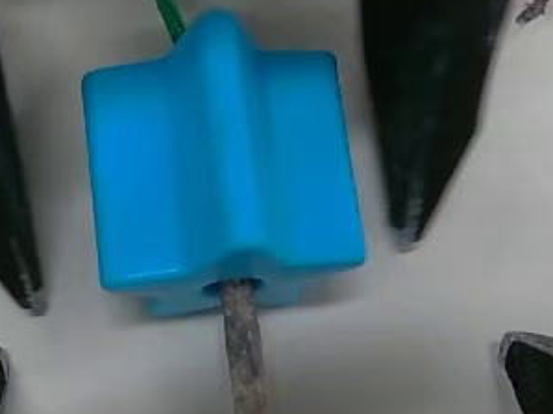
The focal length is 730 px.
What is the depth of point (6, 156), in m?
0.088
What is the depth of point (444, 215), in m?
0.106
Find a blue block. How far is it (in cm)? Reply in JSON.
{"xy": [217, 139], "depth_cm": 8.4}
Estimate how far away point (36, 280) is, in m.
0.096
